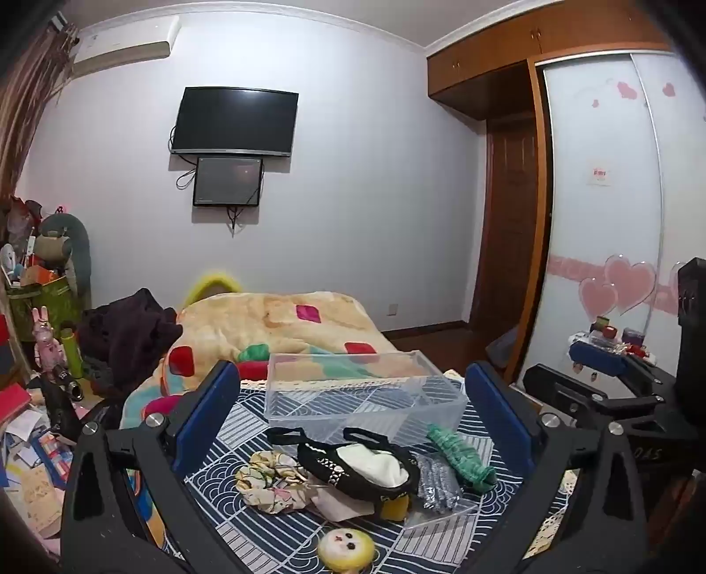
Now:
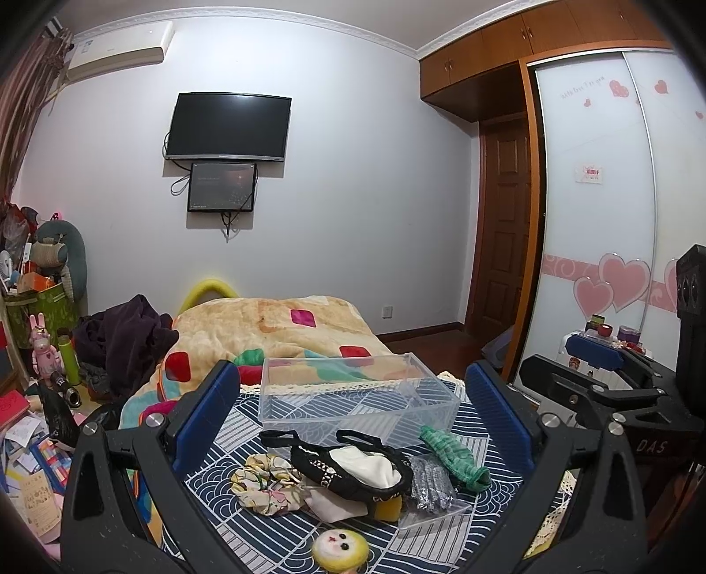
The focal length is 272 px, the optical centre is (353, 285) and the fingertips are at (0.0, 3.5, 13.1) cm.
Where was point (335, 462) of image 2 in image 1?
[342, 461]
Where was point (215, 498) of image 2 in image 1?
[219, 495]
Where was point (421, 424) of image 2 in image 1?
[427, 422]
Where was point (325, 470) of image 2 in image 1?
[333, 468]
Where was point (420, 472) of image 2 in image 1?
[427, 471]
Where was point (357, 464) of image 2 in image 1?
[364, 462]
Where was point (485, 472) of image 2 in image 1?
[491, 472]
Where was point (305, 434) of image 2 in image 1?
[311, 431]
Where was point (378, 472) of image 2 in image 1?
[386, 471]
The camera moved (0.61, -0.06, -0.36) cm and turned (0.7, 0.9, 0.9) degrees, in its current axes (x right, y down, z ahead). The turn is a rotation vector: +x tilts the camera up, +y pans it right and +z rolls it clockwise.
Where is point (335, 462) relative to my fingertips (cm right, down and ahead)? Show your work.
In image 1: (342, 461)
Lens distortion: too large to triangulate
Estimated depth ~ 20.8 cm
Right of the camera ~ -1.7 cm
Down from the camera ~ 16.0 cm
From the fingertips = (right, down, depth) - fingertips = (-1.7, 16.0, 20.8) - (0.0, 3.5, 13.1) = (-1.7, 12.5, 7.7) cm
Between the fingers? no
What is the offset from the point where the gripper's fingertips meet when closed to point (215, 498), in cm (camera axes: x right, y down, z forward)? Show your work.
In image 1: (219, 495)
Lens distortion: too large to triangulate
Estimated depth ~ 19.7 cm
Right of the camera ~ -14.9 cm
Down from the camera ~ 23.0 cm
From the fingertips = (right, down, depth) - fingertips = (-14.9, 23.0, 19.7) - (0.0, 3.5, 13.1) = (-14.9, 19.5, 6.6) cm
Between the fingers? no
